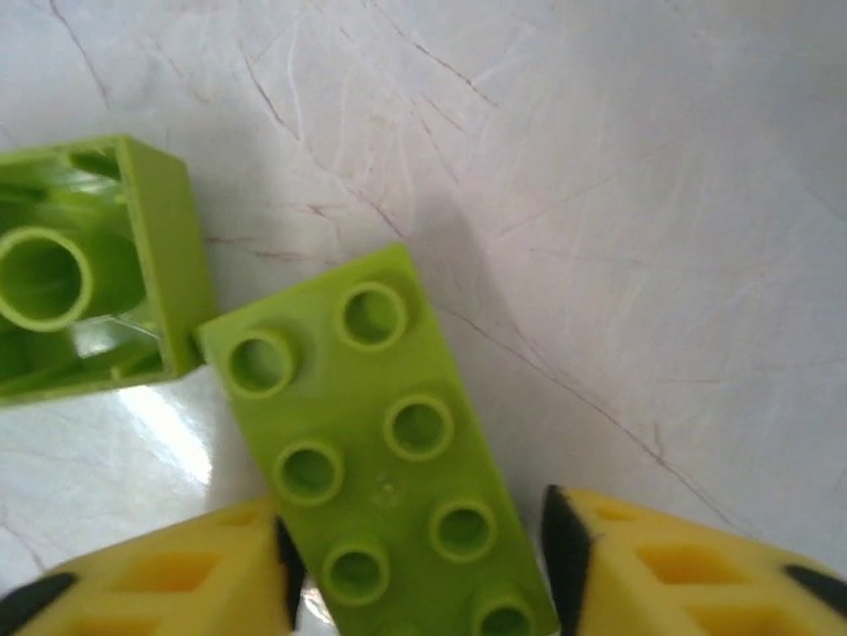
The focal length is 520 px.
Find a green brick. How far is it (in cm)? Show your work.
Position in the image: (346, 394)
Opposite edges: (283, 517), (482, 434)
Size in pixels = √((482 - 283)² + (517 - 434)²) = 216 px
Physical size ≈ 3.0 cm
Distance from the camera = focal length × physical size / size in pixels = 520 × 3.0 / 216 = 7.2 cm
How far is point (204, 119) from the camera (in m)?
0.09
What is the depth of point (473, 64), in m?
0.09
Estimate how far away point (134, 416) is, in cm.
9.1
